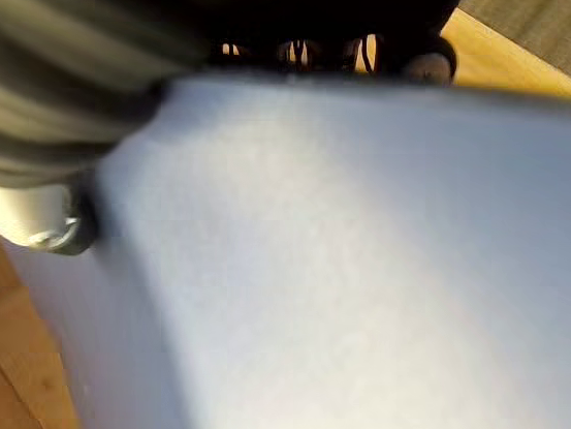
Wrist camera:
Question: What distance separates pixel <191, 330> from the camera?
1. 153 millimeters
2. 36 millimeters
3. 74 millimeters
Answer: 3

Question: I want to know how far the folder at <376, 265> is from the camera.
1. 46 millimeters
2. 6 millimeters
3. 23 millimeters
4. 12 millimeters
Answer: 1

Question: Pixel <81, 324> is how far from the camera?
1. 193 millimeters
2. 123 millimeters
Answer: 2

